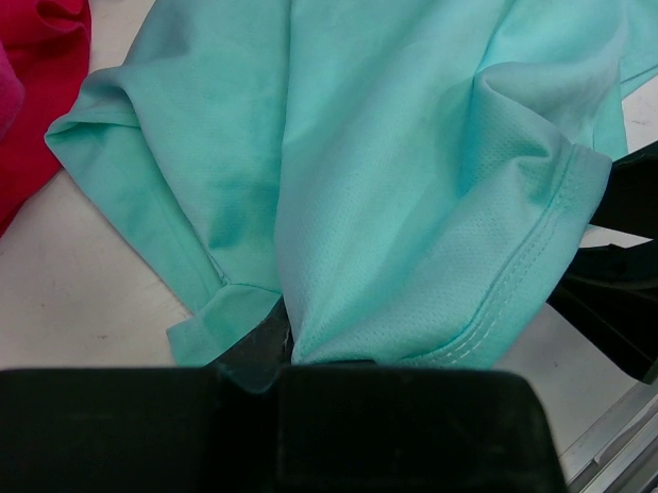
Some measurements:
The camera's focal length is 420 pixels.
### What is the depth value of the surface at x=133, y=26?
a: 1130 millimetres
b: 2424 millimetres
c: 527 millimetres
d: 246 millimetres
d

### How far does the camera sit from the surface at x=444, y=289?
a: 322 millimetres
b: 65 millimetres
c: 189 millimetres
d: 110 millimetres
d

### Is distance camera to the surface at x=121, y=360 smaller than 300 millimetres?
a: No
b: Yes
b

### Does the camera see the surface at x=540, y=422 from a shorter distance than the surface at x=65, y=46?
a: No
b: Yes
b

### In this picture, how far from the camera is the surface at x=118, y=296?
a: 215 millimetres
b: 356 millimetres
a

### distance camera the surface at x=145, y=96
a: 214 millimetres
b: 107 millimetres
a

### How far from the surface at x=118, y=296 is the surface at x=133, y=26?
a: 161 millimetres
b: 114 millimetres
a

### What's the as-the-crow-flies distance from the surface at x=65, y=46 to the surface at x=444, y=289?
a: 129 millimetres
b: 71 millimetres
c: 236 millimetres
c

